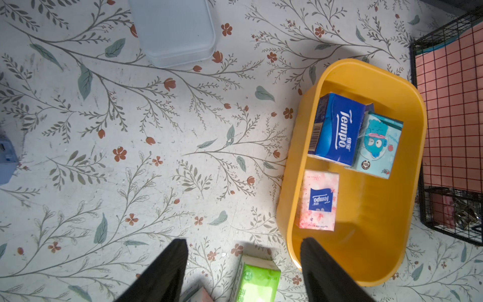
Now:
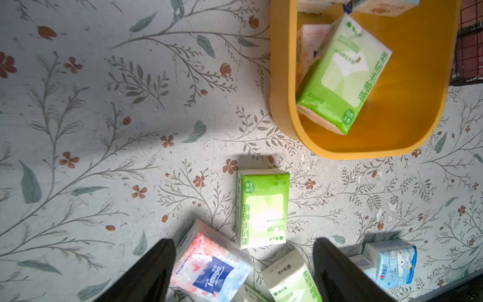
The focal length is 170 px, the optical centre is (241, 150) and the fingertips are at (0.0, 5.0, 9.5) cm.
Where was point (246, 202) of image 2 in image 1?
[243, 287]
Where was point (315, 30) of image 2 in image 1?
[313, 175]
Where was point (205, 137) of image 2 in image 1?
[225, 223]
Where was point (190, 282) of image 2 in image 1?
out of view
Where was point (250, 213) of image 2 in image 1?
[244, 297]
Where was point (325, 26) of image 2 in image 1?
[320, 173]
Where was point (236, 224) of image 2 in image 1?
[230, 300]
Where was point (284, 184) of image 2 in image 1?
[275, 280]
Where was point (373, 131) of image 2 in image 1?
[351, 253]
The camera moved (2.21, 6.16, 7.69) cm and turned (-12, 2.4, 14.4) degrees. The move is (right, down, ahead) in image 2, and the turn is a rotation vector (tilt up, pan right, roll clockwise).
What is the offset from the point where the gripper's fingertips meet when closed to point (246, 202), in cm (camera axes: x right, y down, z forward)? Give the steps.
In image 1: (243, 287)
Lens distortion: small, but non-square pixels can throw off triangulation
Estimated depth ~ 16.4 cm
Right of the camera ~ 0.6 cm
Down from the camera ~ 4.7 cm
Offset = (right, down, depth) - fingertips = (0.6, 4.7, 16.4) - (0.0, 5.0, 9.5) = (0.6, -0.3, 6.9) cm
Would closing now pinch that exact spot? no
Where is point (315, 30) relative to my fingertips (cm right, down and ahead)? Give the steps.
In image 1: (313, 175)
Lens distortion: small, but non-square pixels can throw off triangulation
Estimated depth ~ 15.3 cm
Right of the camera ~ 6.8 cm
Down from the camera ~ -10.2 cm
Offset = (right, down, depth) - fingertips = (6.8, -10.2, 15.3) - (0.0, 5.0, 9.5) = (6.8, -15.2, 5.8) cm
Would closing now pinch that exact spot? no
